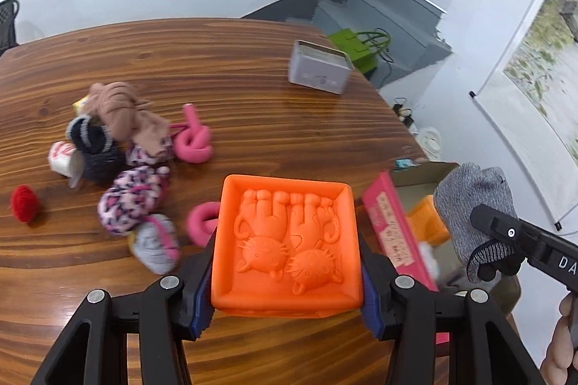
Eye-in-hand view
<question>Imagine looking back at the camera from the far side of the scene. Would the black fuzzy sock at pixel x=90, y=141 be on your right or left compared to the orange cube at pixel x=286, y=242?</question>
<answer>Right.</answer>
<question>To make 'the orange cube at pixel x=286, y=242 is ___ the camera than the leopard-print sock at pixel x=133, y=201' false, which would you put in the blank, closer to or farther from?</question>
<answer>Farther from.</answer>
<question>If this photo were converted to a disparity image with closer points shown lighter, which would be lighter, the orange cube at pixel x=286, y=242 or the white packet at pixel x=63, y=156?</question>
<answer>The orange cube.</answer>
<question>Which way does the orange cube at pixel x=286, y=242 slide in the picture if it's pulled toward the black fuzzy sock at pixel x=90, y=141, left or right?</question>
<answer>Left.</answer>
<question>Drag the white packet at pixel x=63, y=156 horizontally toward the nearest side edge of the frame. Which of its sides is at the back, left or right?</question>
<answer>Right.</answer>
